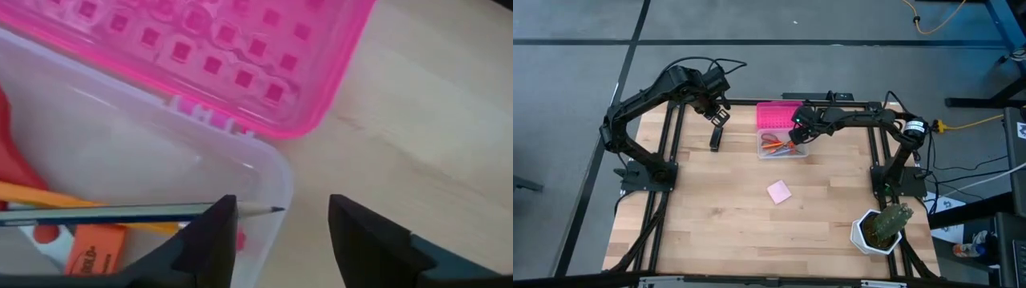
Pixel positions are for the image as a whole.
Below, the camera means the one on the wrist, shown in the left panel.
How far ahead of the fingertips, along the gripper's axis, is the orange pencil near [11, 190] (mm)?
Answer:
Still 18 mm.
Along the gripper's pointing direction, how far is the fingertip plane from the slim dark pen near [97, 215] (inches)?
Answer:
Looks like 0.6 in.
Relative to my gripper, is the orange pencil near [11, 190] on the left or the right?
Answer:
Hmm, left.
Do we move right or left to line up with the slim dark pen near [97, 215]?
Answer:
Left.
